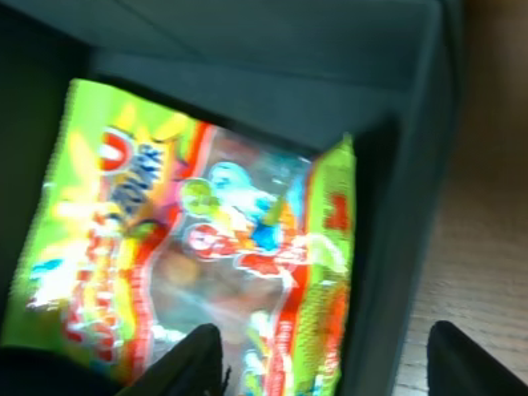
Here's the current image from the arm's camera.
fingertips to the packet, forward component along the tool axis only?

10.0cm

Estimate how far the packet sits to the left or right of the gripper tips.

left by 5.8cm

